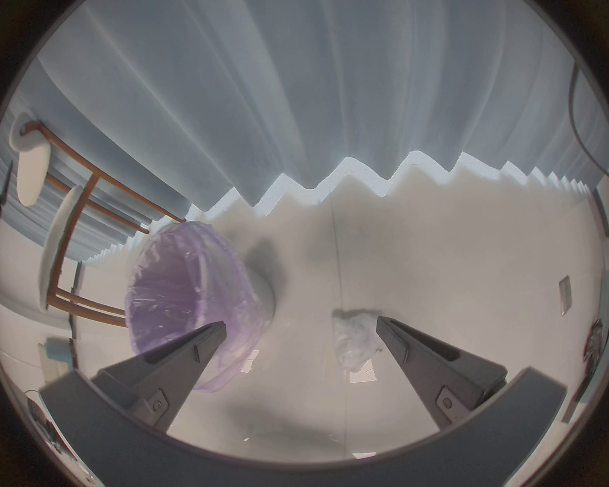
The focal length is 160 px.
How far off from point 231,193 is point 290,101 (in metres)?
0.41

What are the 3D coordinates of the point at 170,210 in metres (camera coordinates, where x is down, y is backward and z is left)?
(-0.123, -0.498, 0.495)

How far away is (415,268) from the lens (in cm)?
31.6

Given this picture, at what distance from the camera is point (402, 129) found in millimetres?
259

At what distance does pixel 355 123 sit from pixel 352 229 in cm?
25.4

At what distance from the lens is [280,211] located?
470 millimetres

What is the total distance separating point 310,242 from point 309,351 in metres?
0.26

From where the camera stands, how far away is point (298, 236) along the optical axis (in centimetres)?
43.0

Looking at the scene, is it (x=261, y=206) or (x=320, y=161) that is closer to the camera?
(x=320, y=161)

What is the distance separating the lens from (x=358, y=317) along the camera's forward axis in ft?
1.00

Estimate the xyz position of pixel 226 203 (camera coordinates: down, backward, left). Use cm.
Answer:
(-14.1, -54.2, 27.6)

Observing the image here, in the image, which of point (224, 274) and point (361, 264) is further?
point (361, 264)

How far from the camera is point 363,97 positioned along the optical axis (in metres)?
0.24

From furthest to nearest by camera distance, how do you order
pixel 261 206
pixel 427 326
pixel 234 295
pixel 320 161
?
1. pixel 261 206
2. pixel 320 161
3. pixel 427 326
4. pixel 234 295

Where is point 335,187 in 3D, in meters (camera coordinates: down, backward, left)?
(-0.158, -0.450, -0.089)

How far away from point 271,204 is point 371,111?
357mm

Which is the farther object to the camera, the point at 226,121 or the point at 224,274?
the point at 226,121

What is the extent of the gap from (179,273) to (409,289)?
1.527ft

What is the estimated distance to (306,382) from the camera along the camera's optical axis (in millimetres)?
284

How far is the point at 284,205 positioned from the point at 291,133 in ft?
0.75

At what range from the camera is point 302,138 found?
282 mm

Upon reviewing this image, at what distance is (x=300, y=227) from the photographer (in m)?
0.44

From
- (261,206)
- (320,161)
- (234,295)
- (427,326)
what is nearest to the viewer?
(234,295)
